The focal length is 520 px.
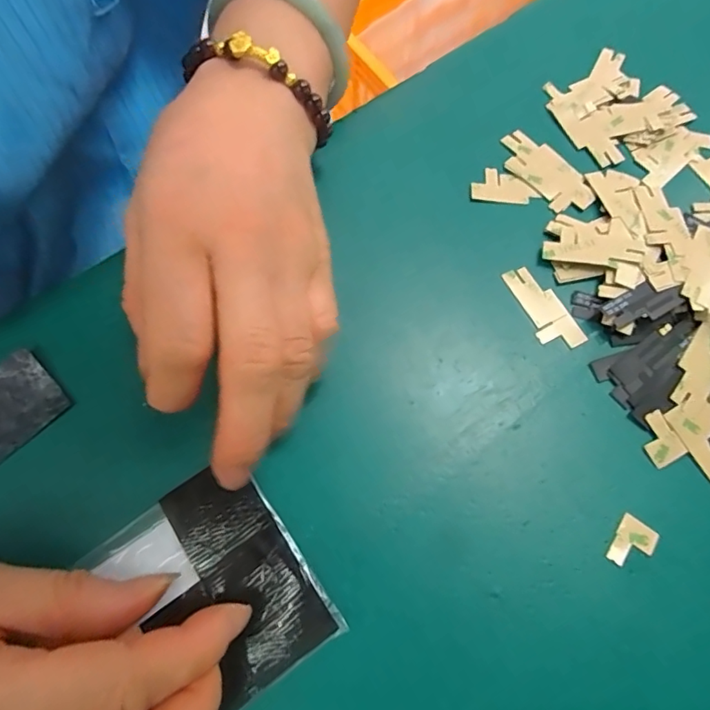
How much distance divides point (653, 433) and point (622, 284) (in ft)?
0.20

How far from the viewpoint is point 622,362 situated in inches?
8.17

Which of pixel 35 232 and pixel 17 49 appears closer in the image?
pixel 17 49

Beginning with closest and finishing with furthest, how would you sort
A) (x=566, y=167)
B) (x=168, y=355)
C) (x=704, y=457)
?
(x=168, y=355), (x=704, y=457), (x=566, y=167)

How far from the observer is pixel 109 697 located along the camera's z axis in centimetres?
12.9

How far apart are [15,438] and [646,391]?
0.790 ft

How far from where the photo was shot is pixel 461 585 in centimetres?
47.9

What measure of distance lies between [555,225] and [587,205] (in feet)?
0.07

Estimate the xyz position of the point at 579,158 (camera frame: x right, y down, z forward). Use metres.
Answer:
(0.105, -0.092, 0.241)

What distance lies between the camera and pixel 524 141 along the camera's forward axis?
0.24 metres

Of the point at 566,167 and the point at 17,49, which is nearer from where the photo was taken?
the point at 17,49

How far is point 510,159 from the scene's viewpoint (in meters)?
0.24

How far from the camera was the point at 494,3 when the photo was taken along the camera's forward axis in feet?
2.83

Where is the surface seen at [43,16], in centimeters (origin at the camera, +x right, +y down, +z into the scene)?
(-10.3, -11.2, 16.7)

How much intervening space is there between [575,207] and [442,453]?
30.5 centimetres

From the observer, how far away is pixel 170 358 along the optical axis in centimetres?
14.7

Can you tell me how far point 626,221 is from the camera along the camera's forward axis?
0.740 ft

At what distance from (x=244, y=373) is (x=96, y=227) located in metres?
0.17

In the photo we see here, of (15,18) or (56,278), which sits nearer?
(15,18)

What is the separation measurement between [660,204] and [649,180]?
16 millimetres

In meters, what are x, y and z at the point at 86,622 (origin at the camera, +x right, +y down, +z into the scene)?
(-0.077, 0.076, 0.151)

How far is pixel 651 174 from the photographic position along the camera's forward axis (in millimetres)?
237

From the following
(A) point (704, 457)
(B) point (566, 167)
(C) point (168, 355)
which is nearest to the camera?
(C) point (168, 355)
